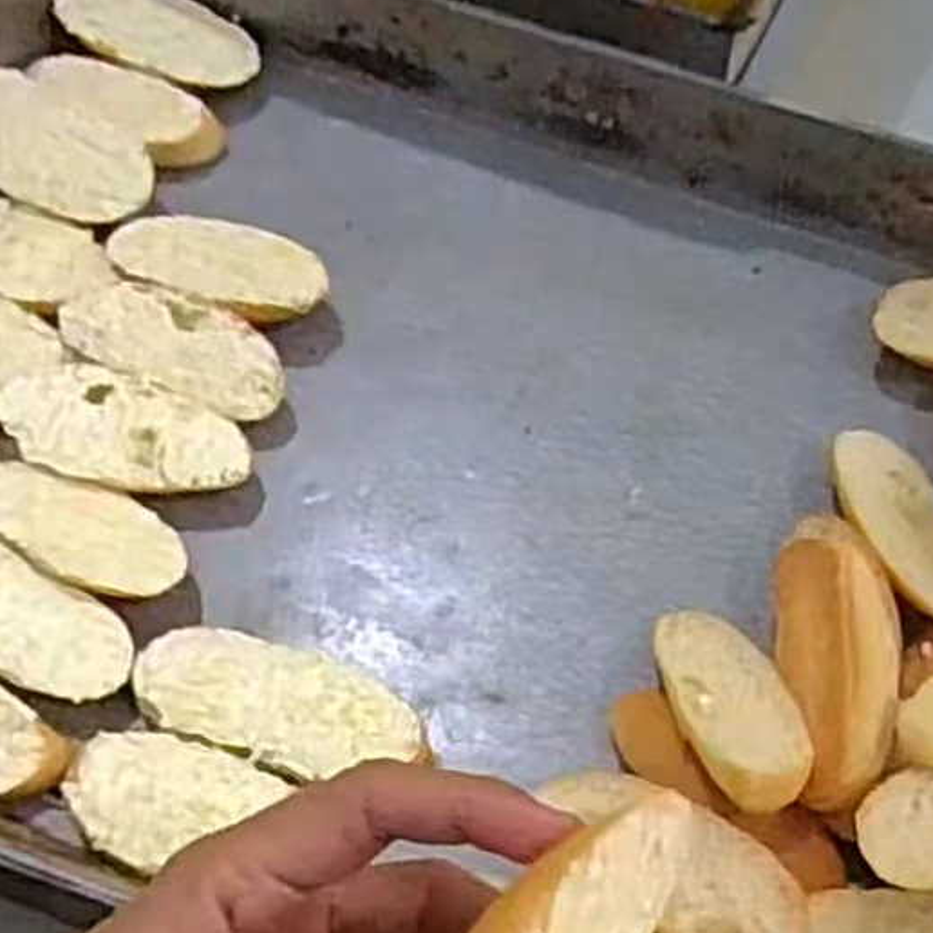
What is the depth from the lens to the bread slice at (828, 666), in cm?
42.0
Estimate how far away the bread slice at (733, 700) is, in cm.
41.0
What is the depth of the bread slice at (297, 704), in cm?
42.7
